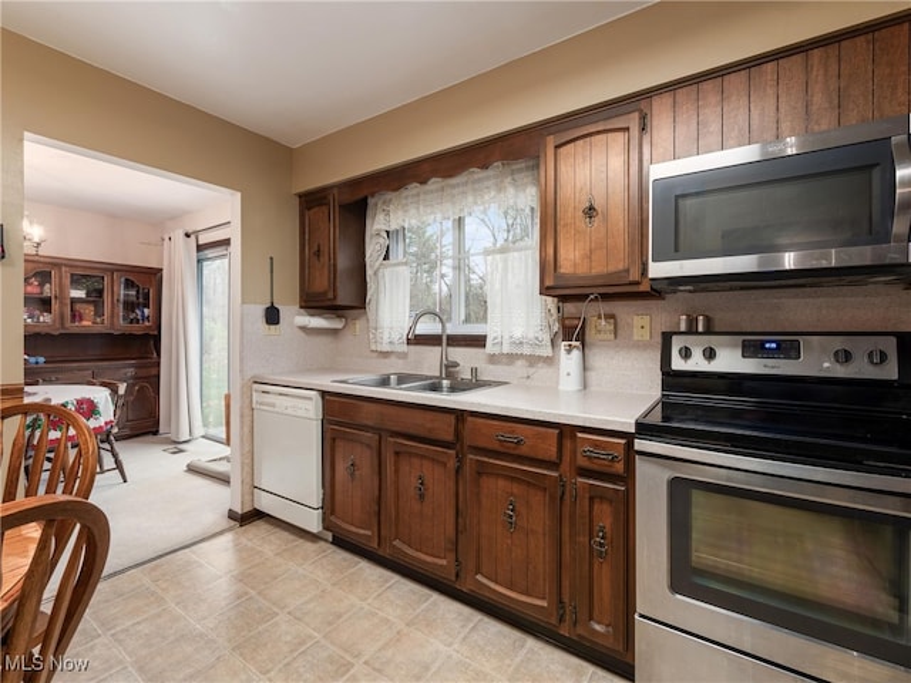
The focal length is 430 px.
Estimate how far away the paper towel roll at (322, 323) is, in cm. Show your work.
Edge pixels: (293, 322), (346, 323)
Real size ≈ 36.4 cm
Size in pixels = √((346 - 293)² + (323 - 322)²) = 53 px
Distance from the camera = focal length × real size / size in pixels = 430 × 36.4 / 53 = 295.3 cm
